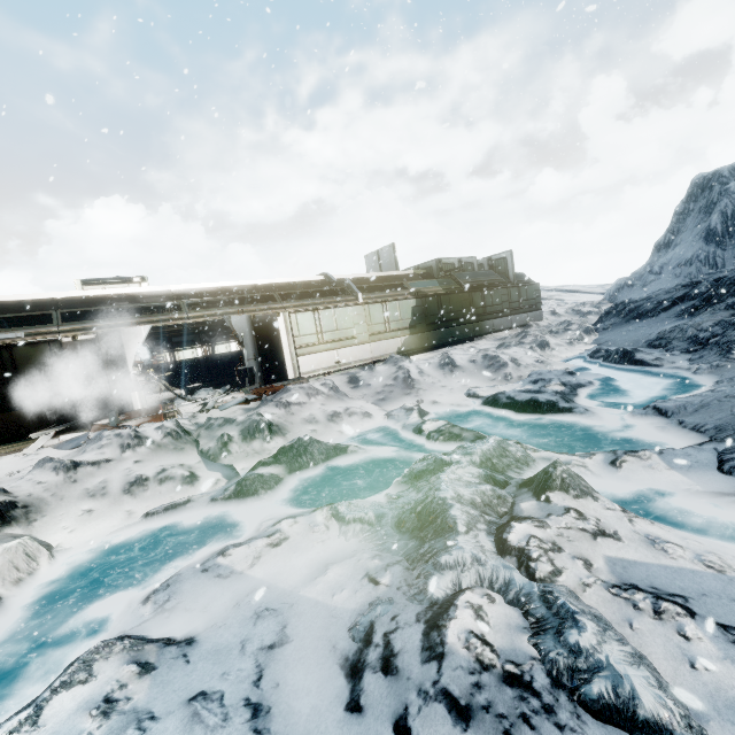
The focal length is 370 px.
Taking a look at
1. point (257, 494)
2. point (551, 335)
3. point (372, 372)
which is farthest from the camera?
point (551, 335)

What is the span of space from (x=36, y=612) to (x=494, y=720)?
5847 mm

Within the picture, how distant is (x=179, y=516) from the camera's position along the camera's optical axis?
6.57 meters

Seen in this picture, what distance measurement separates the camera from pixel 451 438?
7.96 meters

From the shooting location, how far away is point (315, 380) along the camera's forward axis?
15047 millimetres

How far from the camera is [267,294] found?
15.3m

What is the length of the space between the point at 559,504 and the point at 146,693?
439 centimetres

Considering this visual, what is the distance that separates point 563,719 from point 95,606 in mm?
5279

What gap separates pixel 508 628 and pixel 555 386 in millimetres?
8812

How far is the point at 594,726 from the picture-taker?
223 cm

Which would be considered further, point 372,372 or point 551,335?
point 551,335

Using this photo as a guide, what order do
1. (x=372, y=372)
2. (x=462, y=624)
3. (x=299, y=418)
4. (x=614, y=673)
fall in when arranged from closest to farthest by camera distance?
(x=614, y=673)
(x=462, y=624)
(x=299, y=418)
(x=372, y=372)

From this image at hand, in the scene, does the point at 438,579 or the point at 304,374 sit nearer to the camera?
the point at 438,579

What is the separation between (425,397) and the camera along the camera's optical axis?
11.8m

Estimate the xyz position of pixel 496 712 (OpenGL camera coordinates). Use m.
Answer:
(0.83, -2.22, -2.36)

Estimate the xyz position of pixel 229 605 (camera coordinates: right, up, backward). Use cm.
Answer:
(-152, -261, -403)

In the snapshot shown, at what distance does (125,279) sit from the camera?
1641 cm

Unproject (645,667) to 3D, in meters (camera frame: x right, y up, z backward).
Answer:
(1.84, -1.98, -2.43)

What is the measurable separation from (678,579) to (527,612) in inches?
58.7

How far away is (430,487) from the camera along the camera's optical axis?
5.12 metres

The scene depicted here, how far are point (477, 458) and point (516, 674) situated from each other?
3.52 metres

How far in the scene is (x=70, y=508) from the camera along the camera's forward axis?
6656mm

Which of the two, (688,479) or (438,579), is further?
(688,479)
